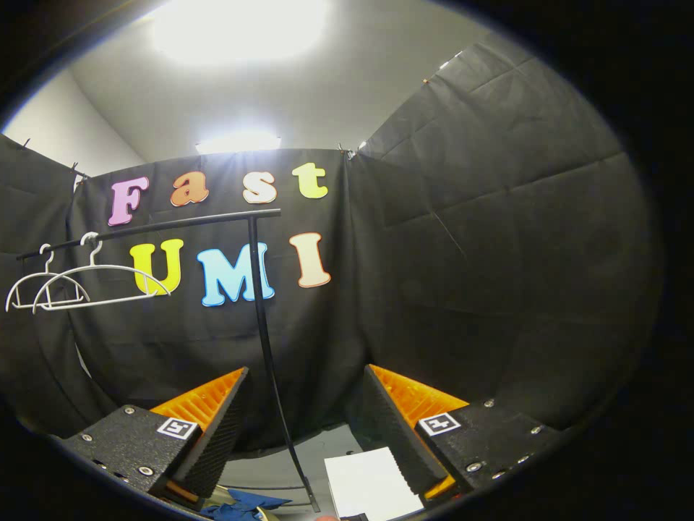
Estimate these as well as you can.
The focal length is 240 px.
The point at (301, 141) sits 2.879 m from the camera.
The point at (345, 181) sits 1.323 m from the camera.
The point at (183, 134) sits 1.909 m from the camera.
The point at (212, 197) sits 1.026 m from the camera.
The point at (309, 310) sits 1.072 m from the camera.
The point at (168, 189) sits 0.937 m from the camera.
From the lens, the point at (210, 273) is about 0.929 m away.
